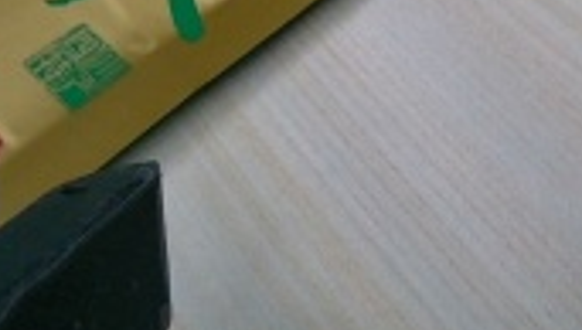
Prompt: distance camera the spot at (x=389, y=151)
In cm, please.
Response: 13.2

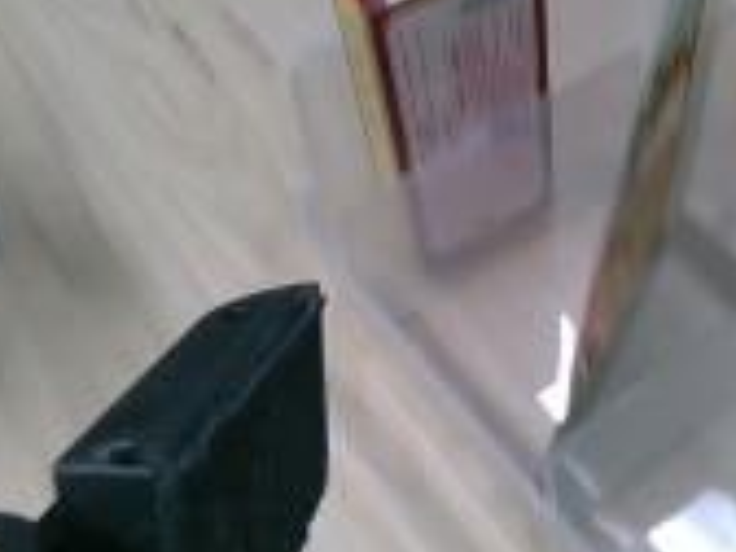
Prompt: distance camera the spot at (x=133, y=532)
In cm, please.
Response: 6.8

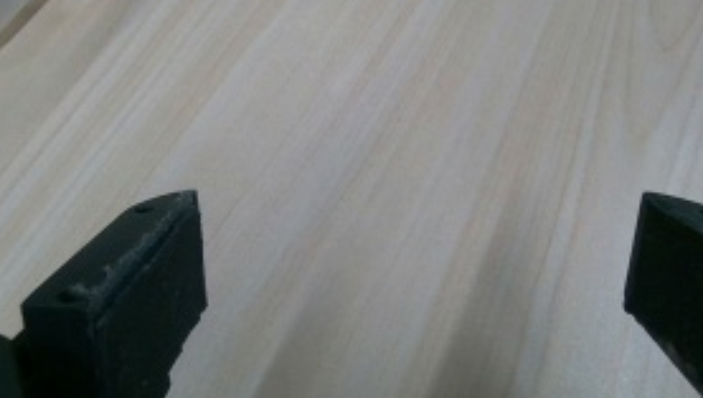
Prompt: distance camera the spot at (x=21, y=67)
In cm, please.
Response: 16.6

